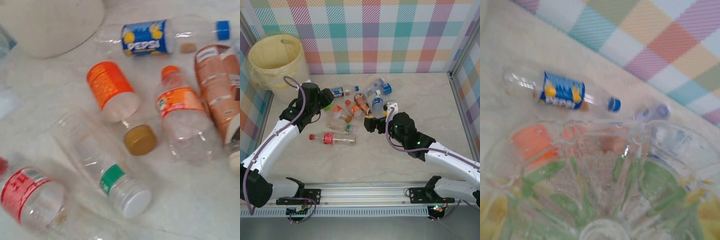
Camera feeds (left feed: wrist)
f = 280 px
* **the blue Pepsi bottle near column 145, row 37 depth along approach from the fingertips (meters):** 0.38
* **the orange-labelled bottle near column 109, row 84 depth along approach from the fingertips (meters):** 0.29
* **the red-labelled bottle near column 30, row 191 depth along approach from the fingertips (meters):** 0.16
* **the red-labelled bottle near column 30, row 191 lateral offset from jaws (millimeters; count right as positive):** -109
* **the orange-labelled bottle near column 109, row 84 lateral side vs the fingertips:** left
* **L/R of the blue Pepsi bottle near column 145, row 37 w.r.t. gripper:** right
